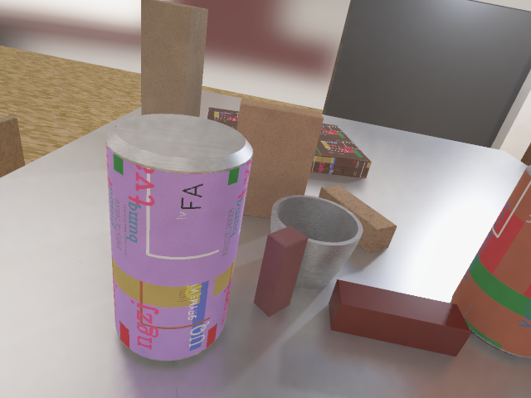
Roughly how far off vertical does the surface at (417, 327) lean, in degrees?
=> 0
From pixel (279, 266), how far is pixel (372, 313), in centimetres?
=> 6.8
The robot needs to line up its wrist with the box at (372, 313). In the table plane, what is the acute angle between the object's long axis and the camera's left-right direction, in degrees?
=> 6
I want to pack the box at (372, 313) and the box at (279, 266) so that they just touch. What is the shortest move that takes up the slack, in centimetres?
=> 2.9
